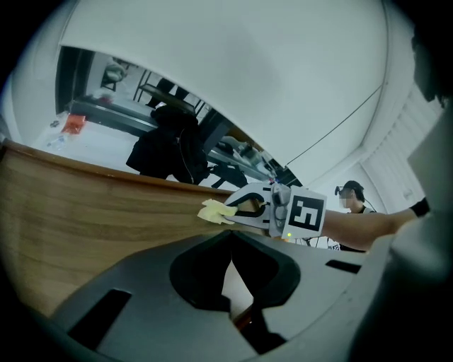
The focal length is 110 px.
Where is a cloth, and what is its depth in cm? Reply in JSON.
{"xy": [214, 211], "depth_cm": 19.9}
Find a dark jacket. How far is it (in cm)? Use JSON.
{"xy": [170, 149], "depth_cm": 46.6}
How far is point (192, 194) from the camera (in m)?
0.209
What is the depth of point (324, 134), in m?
0.806
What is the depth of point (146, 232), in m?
0.121
